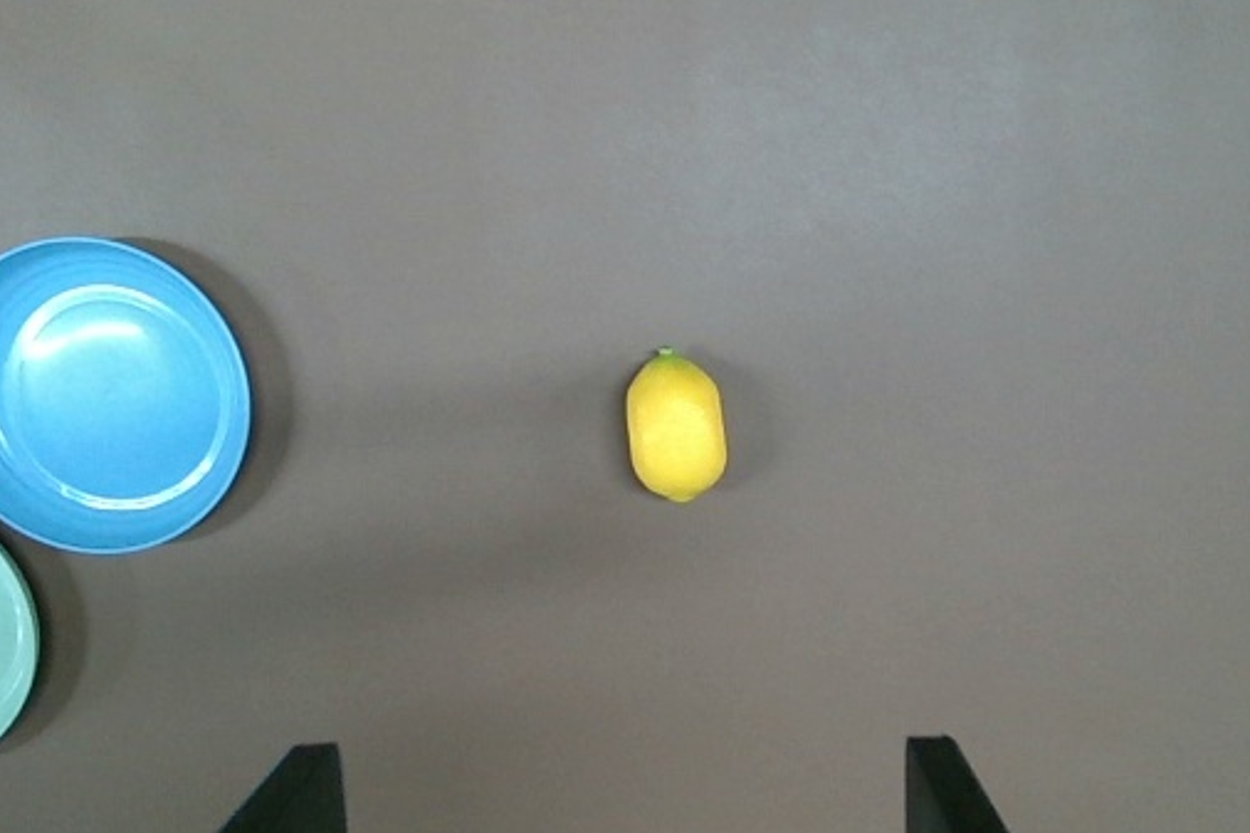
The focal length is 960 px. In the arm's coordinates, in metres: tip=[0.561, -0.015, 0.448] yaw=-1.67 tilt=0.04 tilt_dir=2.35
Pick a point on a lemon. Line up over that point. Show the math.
Lemon: pixel (670, 406)
Going straight down, the gripper lands at: (680, 411)
Gap right in the picture ≈ -0.006 m
Gap up in the picture ≈ 0.002 m
Picture right, in the arm's axes = (cos(yaw), sin(yaw)) = (cos(-1.67), sin(-1.67)) = (-0.099, -0.995)
Picture up, in the arm's axes = (-sin(yaw), cos(yaw)) = (0.995, -0.099)
Move = gap right × picture right + gap up × picture up = -0.006 × (-0.099, -0.995) + 0.002 × (0.995, -0.099) = (0.003, 0.006) m
Goal = tip + move = (0.561, -0.015) + (0.003, 0.006) = (0.564, -0.009) m
Length of the move = √(0.003² + 0.006²) = 0.007 m
Lined up to begin with (within 0.02 m)? 0.007 < 0.02, so yes
